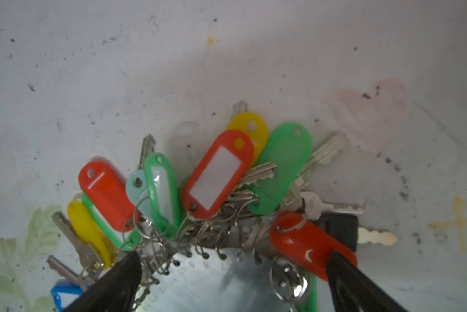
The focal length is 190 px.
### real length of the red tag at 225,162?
4.9 cm

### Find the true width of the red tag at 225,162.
2.2 cm

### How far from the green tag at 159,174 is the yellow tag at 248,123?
5.4 cm

